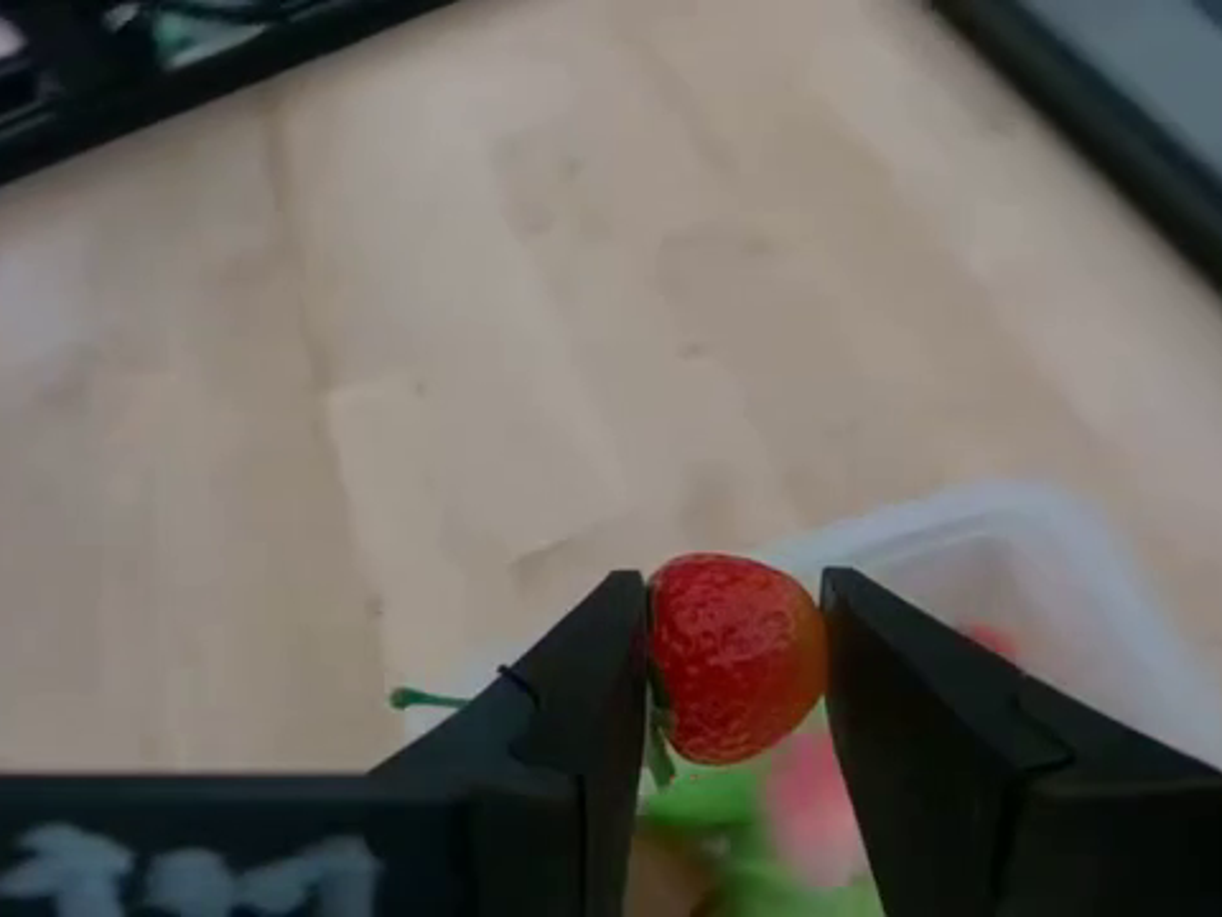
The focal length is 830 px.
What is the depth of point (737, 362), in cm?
29.4
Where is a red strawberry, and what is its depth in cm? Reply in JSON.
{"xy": [737, 638], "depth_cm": 9.6}
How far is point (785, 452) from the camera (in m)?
0.274
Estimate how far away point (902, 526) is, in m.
0.204
